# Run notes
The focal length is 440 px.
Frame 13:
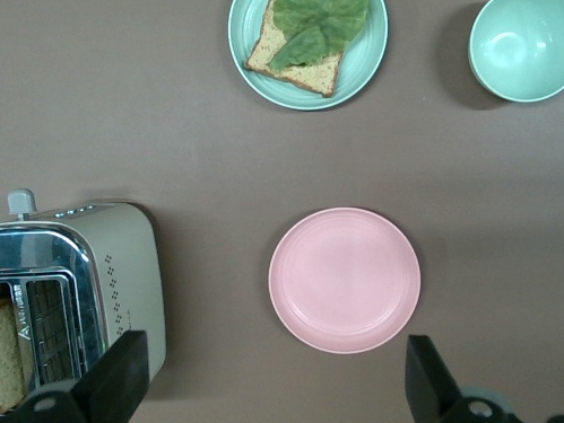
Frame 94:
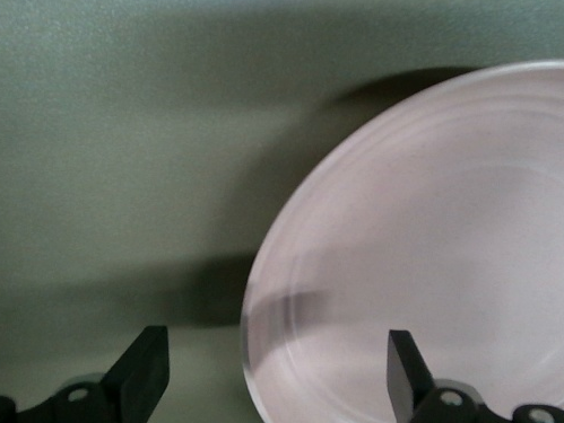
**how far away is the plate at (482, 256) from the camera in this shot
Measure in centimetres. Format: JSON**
{"estimate_cm": 17.7}

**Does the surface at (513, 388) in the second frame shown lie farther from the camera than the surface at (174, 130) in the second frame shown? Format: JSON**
{"estimate": true}

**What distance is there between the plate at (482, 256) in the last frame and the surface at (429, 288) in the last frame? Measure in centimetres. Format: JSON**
{"estimate_cm": 2.5}

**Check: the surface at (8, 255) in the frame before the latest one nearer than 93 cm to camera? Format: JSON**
{"estimate": true}

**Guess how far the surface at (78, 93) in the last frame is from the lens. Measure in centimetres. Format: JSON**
{"estimate_cm": 14.4}

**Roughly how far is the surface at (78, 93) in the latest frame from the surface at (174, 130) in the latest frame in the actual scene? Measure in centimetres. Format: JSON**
{"estimate_cm": 3.2}

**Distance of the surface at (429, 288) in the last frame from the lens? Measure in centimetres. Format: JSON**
{"estimate_cm": 18.1}

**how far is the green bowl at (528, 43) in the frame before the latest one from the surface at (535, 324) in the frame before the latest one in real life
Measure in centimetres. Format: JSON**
{"estimate_cm": 37.2}

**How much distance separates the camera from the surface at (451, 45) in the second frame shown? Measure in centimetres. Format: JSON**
{"estimate_cm": 14.5}

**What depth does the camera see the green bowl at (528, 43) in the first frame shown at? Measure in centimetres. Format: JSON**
{"estimate_cm": 51.9}

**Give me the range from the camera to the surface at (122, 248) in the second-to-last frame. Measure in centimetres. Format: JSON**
{"estimate_cm": 50.6}

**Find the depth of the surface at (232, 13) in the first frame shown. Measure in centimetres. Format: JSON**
{"estimate_cm": 54.0}

